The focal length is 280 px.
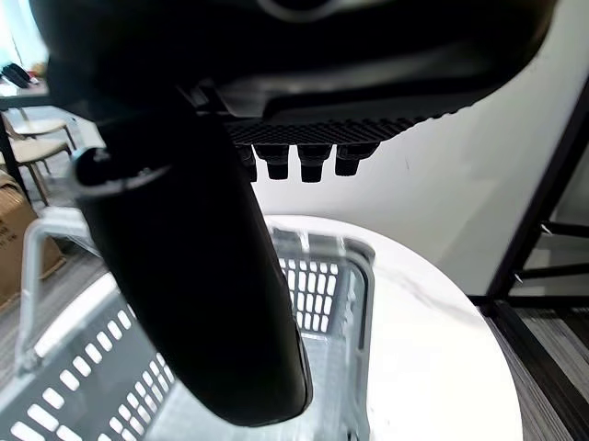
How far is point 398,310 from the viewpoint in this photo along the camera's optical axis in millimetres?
522

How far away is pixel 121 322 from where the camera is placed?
296 mm

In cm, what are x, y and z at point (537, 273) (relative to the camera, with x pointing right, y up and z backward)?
(77.1, -14.2, -88.6)

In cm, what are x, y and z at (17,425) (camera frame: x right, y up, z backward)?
(-20.0, -14.4, -19.7)

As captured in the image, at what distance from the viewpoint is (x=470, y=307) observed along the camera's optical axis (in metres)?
0.522

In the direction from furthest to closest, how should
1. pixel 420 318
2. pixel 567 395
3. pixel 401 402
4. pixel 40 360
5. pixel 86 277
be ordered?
pixel 86 277 → pixel 567 395 → pixel 420 318 → pixel 401 402 → pixel 40 360

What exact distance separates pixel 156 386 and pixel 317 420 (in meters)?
0.209

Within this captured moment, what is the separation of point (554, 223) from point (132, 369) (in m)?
1.055

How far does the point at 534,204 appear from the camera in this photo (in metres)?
0.783

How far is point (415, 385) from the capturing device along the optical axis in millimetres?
404

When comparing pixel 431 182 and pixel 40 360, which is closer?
pixel 40 360

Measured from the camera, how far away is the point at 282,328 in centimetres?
7.1

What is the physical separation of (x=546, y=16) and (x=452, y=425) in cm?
45.3

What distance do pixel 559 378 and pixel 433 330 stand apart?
0.619 meters

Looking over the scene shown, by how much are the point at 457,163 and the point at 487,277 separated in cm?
44.8

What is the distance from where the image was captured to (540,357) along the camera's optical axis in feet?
2.682

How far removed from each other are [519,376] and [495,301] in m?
0.246

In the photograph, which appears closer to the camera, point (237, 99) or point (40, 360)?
point (237, 99)

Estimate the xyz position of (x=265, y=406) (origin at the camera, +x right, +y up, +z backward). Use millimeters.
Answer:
(-7, -47, -74)

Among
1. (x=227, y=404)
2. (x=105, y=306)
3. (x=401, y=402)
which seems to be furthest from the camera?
(x=401, y=402)

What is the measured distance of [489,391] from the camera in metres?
0.390

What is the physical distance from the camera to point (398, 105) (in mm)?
64

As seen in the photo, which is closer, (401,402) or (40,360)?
(40,360)
